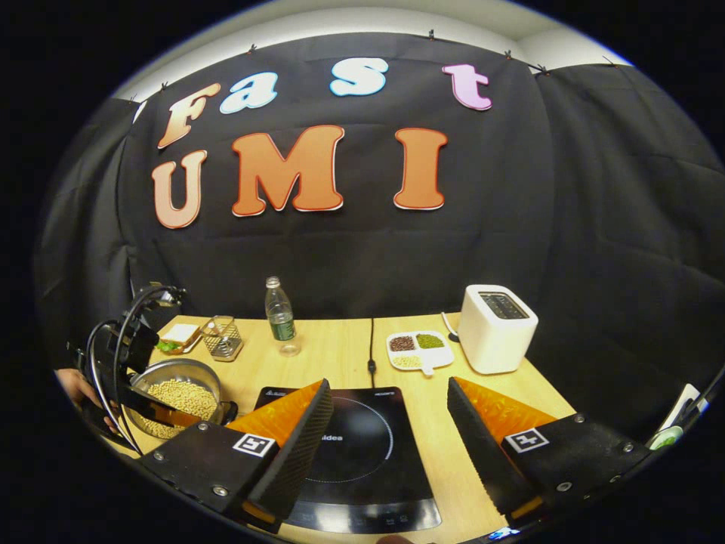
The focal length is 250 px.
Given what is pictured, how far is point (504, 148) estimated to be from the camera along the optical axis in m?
0.57

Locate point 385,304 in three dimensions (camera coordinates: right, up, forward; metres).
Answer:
(0.072, -0.118, 0.753)

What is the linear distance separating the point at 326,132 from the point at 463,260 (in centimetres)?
57.9

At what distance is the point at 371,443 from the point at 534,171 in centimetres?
94.0

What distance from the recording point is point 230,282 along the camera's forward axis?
27.45 inches

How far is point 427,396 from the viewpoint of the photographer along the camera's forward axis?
42.0 centimetres

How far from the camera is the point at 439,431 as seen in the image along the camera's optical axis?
1.058 ft

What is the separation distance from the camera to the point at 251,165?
1.778ft

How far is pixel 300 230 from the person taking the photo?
63.1cm

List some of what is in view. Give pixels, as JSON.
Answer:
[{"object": "pot", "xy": [177, 389]}]

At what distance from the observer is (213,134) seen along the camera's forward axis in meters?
0.51

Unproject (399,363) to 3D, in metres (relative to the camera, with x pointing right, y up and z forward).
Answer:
(0.084, -0.244, 0.525)

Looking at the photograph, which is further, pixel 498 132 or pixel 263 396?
pixel 498 132

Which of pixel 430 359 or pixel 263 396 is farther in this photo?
pixel 430 359

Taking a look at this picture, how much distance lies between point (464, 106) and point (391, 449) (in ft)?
3.06

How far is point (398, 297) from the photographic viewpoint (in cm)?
74.2

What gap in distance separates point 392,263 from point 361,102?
53.6 centimetres

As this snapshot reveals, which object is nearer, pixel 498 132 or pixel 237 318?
pixel 498 132
